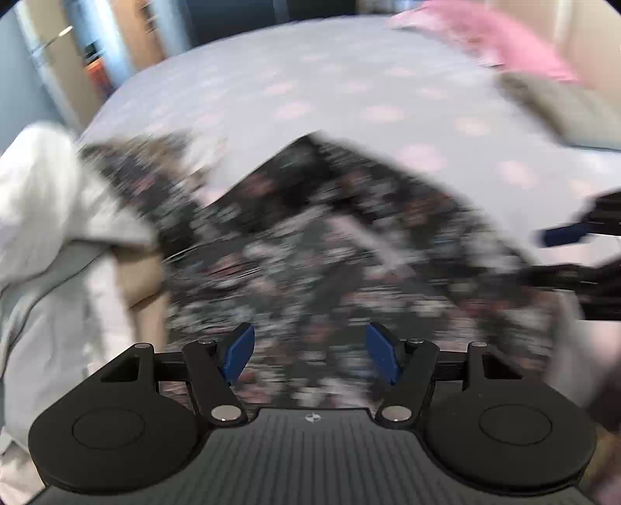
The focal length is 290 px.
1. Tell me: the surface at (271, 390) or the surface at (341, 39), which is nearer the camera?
surface at (271, 390)
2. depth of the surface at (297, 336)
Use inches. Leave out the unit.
9.9
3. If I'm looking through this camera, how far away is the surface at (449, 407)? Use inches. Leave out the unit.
2.3
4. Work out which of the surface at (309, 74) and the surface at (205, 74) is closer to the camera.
surface at (309, 74)
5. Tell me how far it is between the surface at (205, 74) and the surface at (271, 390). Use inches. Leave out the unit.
34.1
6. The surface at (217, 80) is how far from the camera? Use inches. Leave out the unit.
25.2
